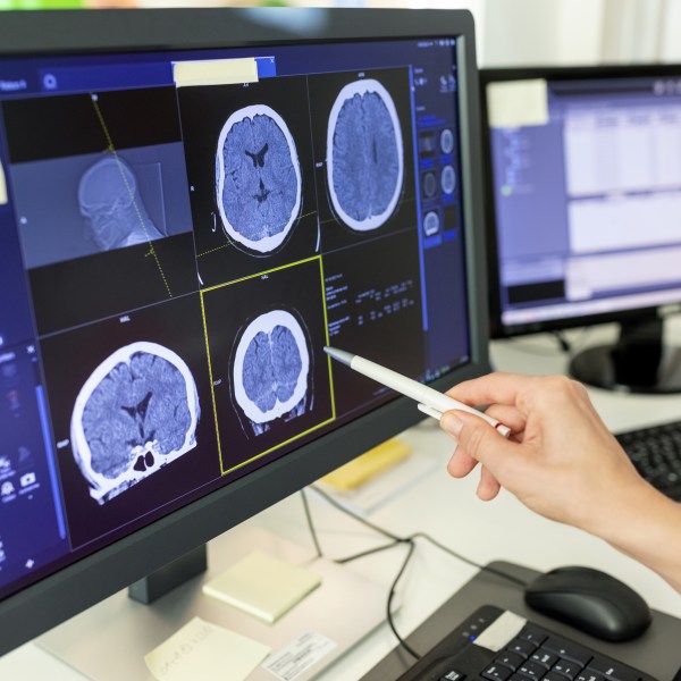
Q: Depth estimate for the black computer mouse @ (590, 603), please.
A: 99.7 cm.
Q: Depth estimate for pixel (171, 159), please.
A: 87.1 cm.
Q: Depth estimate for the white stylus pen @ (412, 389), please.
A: 97.1 cm.
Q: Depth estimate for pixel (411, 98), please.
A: 105.5 cm.
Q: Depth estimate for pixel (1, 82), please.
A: 78.7 cm.
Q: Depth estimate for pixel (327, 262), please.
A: 99.4 cm.
